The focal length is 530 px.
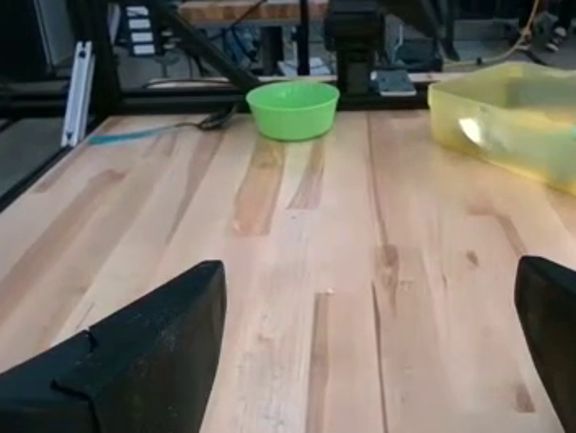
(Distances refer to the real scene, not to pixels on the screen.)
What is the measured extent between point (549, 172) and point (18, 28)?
3.673 m

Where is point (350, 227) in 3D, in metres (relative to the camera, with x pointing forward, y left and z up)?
(0.481, -0.057, -0.010)

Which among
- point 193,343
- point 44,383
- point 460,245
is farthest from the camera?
point 460,245

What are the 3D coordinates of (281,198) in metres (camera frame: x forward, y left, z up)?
(0.536, 0.005, 0.018)

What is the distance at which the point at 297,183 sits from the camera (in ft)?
1.847

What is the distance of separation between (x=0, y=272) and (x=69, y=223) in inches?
3.19

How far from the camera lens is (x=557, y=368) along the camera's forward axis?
100 millimetres

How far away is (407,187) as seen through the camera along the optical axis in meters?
0.539

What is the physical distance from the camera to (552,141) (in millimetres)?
491

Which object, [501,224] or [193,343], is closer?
[193,343]

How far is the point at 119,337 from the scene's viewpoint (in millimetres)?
76

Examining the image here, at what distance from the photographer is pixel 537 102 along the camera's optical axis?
27.02 inches

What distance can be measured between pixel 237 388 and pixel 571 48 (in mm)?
4315

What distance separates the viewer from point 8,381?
0.065 m

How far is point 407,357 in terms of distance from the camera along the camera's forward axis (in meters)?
0.342

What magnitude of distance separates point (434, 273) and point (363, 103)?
38.8cm

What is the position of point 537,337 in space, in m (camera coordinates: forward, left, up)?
(0.107, -0.052, -0.025)

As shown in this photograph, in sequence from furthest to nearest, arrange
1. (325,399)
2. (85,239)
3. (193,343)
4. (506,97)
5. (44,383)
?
(506,97) > (85,239) > (325,399) > (193,343) > (44,383)

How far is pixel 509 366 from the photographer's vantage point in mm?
326

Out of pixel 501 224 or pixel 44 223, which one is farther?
pixel 44 223

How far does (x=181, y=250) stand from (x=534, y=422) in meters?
0.302

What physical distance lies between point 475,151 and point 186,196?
0.320 m

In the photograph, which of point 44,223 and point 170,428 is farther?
point 44,223
